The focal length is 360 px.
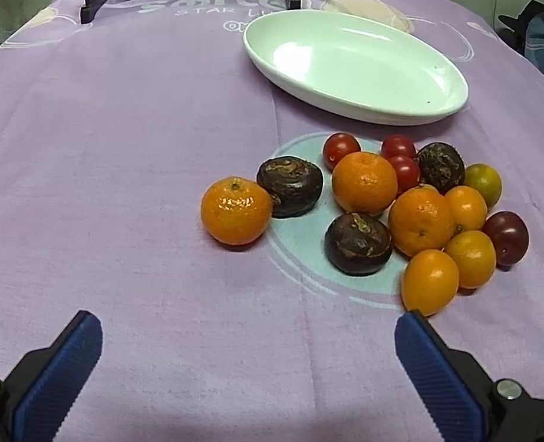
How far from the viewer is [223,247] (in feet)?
0.726

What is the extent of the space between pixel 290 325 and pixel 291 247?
0.053m

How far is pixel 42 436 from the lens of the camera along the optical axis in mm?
61

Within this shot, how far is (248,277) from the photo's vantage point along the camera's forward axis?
0.209 meters

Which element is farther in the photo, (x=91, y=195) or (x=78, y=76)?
(x=78, y=76)

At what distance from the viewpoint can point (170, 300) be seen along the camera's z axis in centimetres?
19.4

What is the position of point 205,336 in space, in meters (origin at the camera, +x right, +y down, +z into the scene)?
(-0.034, 0.062, 0.183)

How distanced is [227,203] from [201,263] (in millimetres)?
40

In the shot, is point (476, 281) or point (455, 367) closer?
point (455, 367)

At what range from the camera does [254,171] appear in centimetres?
26.7

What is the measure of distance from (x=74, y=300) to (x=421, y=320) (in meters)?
0.181

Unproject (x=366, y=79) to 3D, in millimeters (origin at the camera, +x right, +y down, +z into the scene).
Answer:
(106, -154, 368)

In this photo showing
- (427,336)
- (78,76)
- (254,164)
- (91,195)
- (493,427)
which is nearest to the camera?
(493,427)

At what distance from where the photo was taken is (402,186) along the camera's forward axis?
0.250 metres

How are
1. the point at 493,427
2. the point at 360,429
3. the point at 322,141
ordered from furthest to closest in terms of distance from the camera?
1. the point at 322,141
2. the point at 360,429
3. the point at 493,427

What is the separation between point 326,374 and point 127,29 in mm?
477

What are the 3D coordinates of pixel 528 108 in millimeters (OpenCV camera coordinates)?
(352, -147, 385)

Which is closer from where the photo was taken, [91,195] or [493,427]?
[493,427]

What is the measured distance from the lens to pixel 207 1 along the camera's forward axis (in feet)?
1.629

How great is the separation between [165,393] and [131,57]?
1.181 feet

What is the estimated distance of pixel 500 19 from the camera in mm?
1022

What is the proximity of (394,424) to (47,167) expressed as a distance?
29.9 cm

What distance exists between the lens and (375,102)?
0.337 metres
